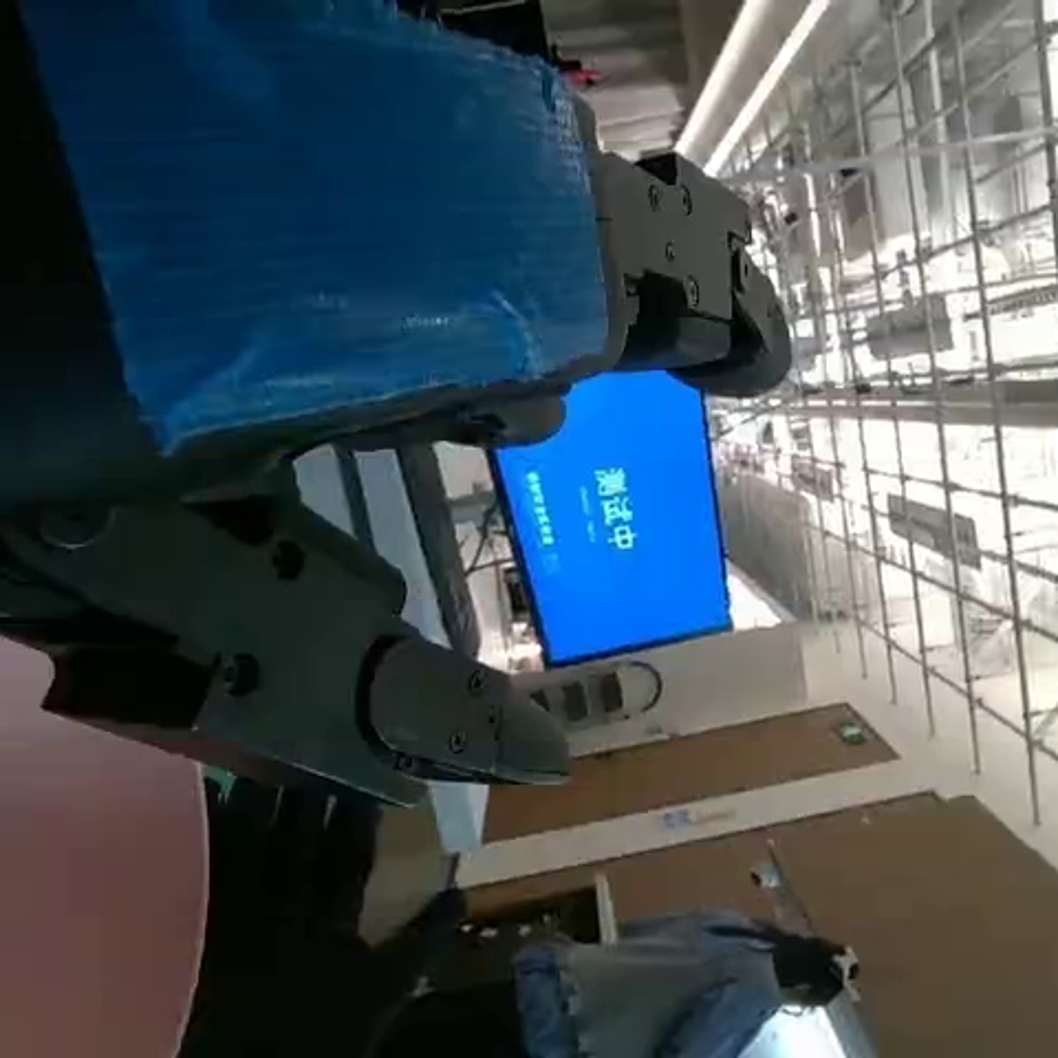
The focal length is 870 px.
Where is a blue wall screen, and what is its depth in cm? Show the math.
Location: (609, 519)
Edges: (512, 536), (714, 492)
Apparent size = sqrt((714 - 512)^2 + (536 - 492)^2) = 207 px
True size ≈ 30.7 cm
Depth = focal length * true size / apparent size = 870 * 30.7 / 207 = 129.0 cm
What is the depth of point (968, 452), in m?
4.167
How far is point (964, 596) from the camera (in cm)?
434.0
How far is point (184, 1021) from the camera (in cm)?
29.0
